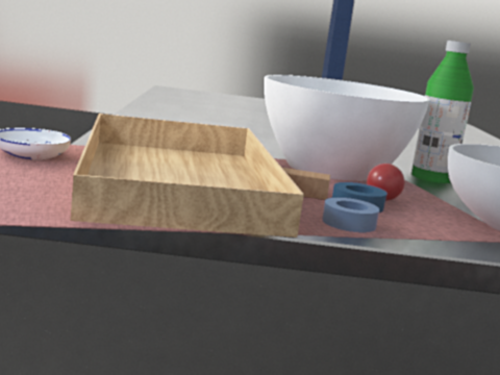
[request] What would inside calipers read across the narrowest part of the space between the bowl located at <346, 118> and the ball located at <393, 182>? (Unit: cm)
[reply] 4.1
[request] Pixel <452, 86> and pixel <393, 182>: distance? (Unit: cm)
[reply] 21.3
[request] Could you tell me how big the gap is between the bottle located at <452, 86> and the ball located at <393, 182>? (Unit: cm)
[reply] 14.8
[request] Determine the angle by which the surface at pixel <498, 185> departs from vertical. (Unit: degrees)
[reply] 12
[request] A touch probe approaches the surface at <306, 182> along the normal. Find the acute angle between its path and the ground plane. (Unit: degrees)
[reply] 1
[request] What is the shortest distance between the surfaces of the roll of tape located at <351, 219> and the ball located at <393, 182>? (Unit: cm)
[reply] 8.1
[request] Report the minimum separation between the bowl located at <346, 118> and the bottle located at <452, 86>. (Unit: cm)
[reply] 0.9
